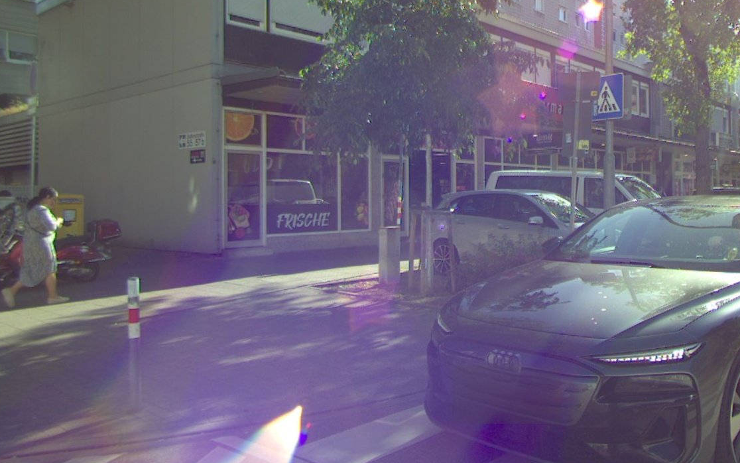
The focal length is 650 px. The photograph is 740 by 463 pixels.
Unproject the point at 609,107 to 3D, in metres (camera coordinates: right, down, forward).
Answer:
(3.27, -1.62, 8.51)

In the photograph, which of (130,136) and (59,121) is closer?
(130,136)

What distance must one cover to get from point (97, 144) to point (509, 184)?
38.6 ft

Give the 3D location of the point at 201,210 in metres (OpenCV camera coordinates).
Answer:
(-3.50, -0.46, 14.67)

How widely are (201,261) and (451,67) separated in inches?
268

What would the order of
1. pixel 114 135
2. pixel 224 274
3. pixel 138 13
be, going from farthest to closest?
pixel 114 135, pixel 138 13, pixel 224 274

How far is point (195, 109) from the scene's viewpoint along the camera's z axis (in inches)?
582

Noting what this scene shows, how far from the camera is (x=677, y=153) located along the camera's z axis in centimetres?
3258

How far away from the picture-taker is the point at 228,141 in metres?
14.8

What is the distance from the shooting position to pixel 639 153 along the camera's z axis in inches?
1059

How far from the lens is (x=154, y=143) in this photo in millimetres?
16092

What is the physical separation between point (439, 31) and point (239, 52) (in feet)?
24.0

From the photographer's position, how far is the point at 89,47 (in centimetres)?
1862

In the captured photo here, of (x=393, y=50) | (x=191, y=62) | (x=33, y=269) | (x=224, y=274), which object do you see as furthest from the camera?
(x=191, y=62)

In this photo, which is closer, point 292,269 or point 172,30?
point 292,269

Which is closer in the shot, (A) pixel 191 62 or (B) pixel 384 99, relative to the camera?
(B) pixel 384 99

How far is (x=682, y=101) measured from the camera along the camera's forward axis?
16.6m

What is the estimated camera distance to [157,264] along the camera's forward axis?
1303 cm

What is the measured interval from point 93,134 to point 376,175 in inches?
299

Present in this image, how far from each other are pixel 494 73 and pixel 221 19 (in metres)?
8.02

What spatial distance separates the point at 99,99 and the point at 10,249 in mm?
9742

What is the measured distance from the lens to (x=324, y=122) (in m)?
8.67

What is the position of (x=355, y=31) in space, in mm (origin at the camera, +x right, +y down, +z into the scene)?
(-197, -2824, 9580)
